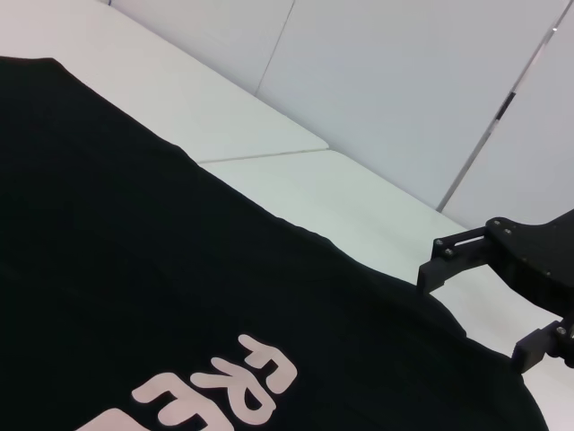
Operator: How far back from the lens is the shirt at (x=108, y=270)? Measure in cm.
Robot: 36.4cm
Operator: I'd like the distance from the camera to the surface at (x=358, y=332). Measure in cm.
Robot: 42.6cm
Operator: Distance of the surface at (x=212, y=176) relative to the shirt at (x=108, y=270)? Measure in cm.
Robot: 21.9cm
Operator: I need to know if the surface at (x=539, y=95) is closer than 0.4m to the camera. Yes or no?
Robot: no
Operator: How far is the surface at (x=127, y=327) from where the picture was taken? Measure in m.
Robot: 0.327m
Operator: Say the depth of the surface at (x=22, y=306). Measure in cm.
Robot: 30.6cm
